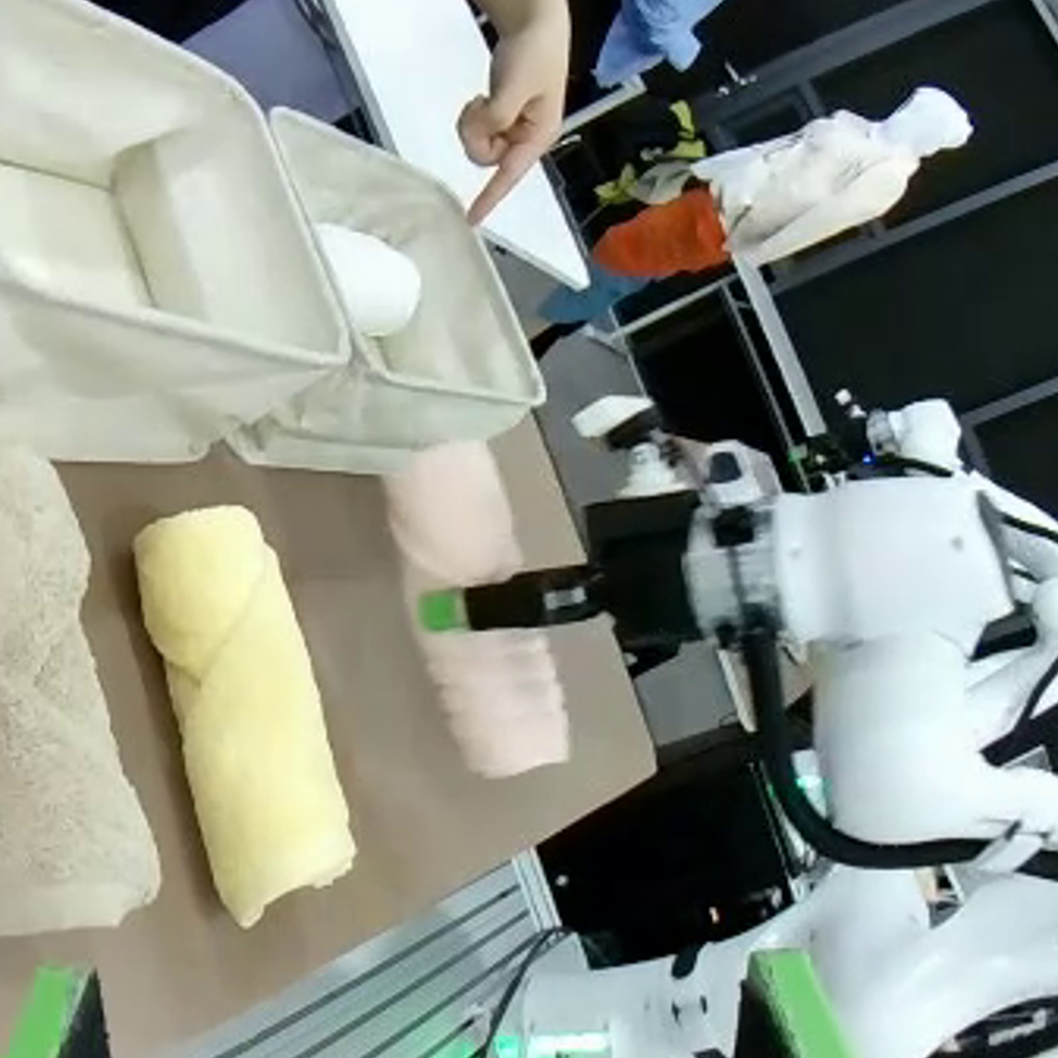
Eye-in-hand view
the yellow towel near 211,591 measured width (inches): 3
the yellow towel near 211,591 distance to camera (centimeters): 59
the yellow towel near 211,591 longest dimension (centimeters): 20
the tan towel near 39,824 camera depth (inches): 17
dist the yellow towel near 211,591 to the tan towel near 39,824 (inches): 8
